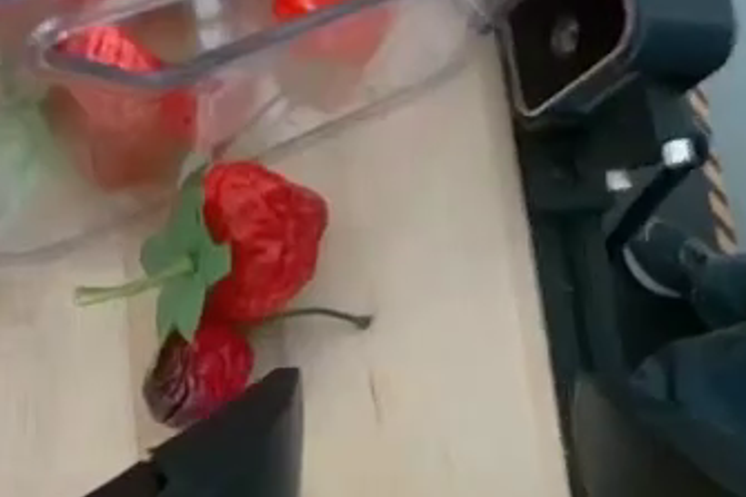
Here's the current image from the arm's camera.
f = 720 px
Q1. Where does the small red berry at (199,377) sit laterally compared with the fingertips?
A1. 1.7 in left

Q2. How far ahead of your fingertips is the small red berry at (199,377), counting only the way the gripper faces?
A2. 1.0 in

